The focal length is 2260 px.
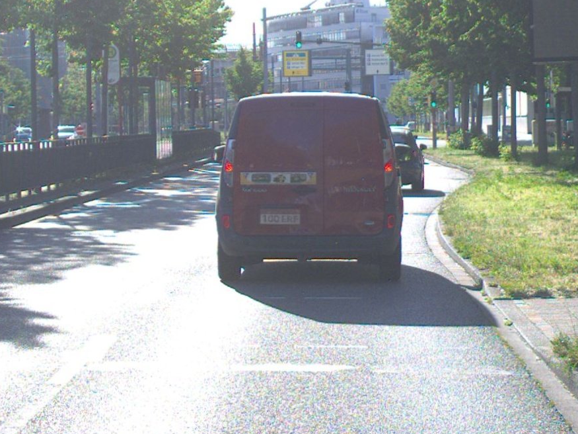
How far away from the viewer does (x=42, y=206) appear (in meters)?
38.5

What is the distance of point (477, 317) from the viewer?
18.5m

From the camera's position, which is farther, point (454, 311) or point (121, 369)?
point (454, 311)

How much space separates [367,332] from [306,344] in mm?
1031

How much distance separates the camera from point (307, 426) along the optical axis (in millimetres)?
11912

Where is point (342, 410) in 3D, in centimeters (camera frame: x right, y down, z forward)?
(30, 107, 1261)

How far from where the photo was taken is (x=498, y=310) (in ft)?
63.6

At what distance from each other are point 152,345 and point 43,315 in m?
2.65

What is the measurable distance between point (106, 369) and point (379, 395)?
2.12 metres

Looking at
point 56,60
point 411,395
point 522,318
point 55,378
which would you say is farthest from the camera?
point 56,60

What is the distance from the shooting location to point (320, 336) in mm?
16791

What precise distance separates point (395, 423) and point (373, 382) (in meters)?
1.83

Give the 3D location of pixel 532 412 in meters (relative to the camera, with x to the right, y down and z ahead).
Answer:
(1.35, 1.08, 12.59)

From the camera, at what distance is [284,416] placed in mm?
12315

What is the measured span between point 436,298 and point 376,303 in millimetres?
1061

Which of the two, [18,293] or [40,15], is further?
[40,15]

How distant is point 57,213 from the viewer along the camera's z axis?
3648cm

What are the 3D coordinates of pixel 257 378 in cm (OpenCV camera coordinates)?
(-19, 99, 1411)

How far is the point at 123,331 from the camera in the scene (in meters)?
17.2

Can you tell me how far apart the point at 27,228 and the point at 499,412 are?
68.5 ft

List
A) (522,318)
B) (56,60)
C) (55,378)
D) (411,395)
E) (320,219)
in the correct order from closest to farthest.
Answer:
(411,395) < (55,378) < (522,318) < (320,219) < (56,60)

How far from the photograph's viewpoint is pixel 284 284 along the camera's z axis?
2221 centimetres

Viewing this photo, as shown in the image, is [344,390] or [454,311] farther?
[454,311]
